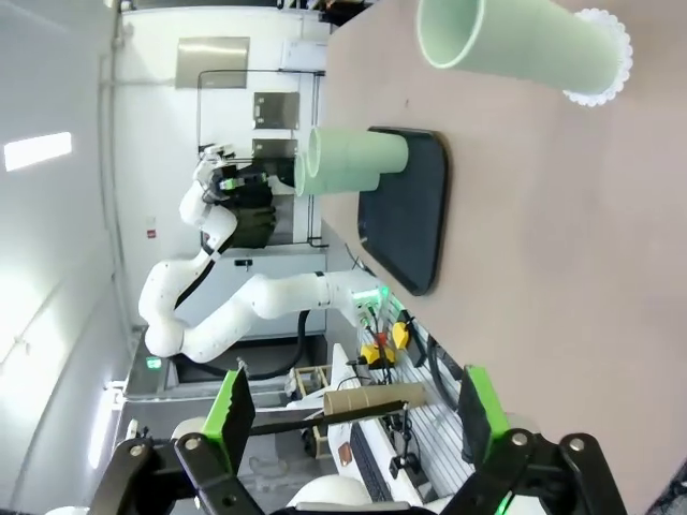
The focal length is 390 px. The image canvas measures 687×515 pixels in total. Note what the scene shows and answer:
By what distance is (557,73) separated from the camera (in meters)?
0.242

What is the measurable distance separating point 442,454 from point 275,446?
294.9 cm

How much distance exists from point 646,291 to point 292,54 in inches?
171.95

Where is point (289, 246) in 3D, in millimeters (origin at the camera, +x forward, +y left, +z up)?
(4598, 677, 286)

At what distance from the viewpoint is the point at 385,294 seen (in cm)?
113.0

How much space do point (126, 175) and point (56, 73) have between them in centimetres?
172.2

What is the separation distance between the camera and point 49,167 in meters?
2.430

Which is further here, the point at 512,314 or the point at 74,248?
the point at 74,248

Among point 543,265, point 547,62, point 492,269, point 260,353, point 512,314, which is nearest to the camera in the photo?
point 547,62

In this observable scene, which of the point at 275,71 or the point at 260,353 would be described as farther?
the point at 260,353

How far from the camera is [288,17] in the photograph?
378.5 cm

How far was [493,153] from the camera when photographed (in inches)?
16.98

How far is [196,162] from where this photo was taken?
4103 mm

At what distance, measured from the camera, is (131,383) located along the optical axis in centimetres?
393.4

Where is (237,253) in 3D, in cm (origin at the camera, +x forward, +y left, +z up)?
(431.4, 123.1, 18.9)

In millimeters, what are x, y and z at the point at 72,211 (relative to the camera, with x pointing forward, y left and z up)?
(2887, 2470, 528)

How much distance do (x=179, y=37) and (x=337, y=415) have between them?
440.3 centimetres

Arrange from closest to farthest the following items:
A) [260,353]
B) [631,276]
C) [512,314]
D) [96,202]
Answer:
1. [631,276]
2. [512,314]
3. [96,202]
4. [260,353]

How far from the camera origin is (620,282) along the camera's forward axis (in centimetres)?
27.3

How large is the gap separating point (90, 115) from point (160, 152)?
97.8cm

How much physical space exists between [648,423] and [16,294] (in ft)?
9.870

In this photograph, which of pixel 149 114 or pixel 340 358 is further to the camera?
pixel 149 114

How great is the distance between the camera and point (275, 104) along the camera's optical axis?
4.121m
